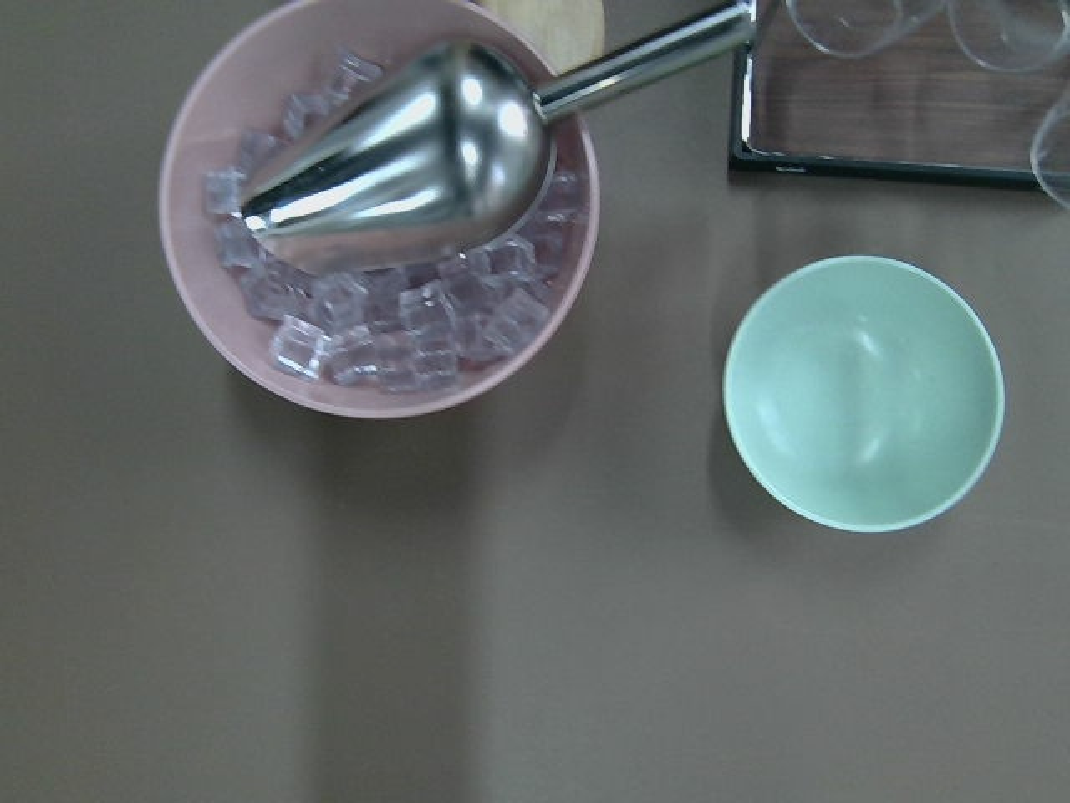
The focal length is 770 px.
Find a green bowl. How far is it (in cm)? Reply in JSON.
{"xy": [863, 377], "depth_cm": 43.3}
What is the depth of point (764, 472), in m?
0.397
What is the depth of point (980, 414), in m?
0.390
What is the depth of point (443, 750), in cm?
42.7
